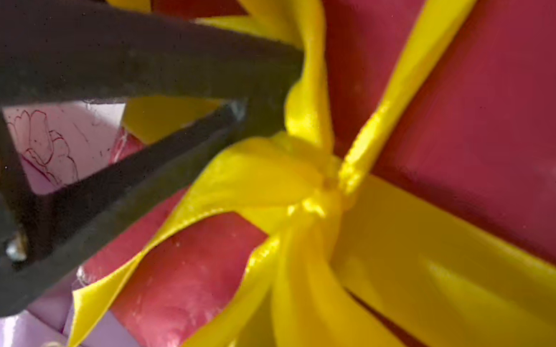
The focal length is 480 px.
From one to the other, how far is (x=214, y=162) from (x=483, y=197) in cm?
4.3

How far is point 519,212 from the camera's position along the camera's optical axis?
8.0 cm

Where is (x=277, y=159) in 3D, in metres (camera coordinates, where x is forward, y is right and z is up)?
(0.089, -0.001, 0.002)

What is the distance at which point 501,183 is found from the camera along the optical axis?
3.21 inches

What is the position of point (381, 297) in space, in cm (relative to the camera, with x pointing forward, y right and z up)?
(8.8, 1.6, -1.9)

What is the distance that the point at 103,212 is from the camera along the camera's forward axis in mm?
93

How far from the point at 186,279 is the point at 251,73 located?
5.2 cm

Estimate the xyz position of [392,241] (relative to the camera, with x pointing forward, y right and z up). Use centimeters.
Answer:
(8.8, 1.7, -1.1)

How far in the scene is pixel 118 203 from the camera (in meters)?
0.094

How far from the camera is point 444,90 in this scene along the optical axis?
3.34 inches

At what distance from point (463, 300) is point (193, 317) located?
0.059 meters

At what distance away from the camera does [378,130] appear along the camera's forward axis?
0.286 ft

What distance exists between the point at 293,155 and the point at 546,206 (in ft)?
0.116

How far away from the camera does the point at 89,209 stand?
0.307 feet

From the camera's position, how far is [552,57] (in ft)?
0.257

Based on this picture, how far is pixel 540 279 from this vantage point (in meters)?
0.078
